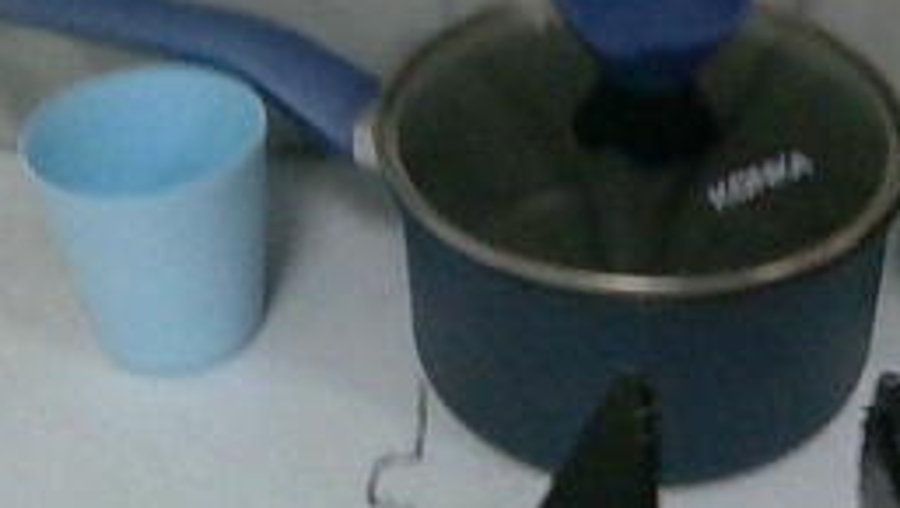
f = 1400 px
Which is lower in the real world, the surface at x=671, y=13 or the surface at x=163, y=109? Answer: the surface at x=163, y=109
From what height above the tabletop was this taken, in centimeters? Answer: 33.4cm
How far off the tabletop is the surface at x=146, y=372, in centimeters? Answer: 0.0cm
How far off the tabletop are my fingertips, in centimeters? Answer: 26.3cm
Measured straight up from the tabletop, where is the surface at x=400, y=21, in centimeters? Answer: 8.1cm
